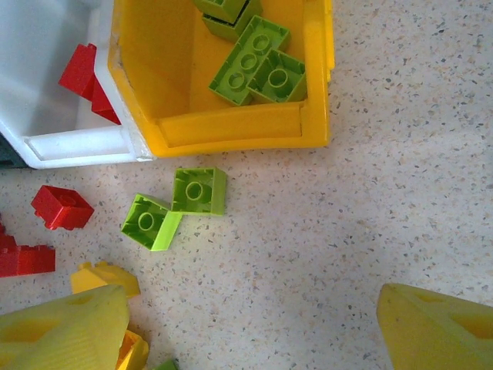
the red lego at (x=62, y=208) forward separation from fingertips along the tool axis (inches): 5.2
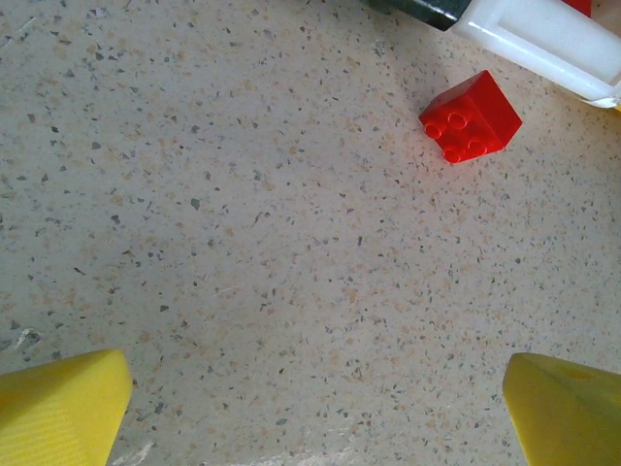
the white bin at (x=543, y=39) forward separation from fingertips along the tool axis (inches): 5.2
